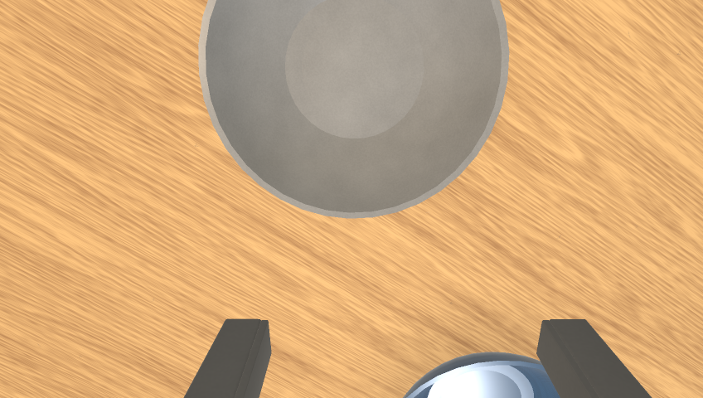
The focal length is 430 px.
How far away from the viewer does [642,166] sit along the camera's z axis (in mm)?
228

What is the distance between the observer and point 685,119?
0.218 metres

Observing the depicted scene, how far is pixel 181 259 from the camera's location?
25.7 cm

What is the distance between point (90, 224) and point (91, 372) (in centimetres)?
11.3

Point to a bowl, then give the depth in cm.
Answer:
(353, 95), 21.5 cm

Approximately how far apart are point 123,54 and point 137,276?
13.0 cm

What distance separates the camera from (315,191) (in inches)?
8.13

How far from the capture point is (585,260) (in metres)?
0.249

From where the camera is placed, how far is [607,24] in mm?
204

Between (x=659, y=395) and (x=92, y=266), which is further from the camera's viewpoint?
(x=659, y=395)

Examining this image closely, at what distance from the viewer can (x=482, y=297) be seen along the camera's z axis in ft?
0.853

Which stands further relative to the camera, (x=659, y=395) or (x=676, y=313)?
(x=659, y=395)

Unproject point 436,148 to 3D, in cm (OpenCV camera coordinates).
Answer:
(4.1, -2.4, 20.5)

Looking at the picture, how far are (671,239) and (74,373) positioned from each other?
1.263 ft

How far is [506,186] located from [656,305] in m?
0.124

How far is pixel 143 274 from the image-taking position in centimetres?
26.2

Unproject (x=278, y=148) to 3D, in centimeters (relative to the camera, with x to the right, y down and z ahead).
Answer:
(-3.6, -2.4, 20.9)
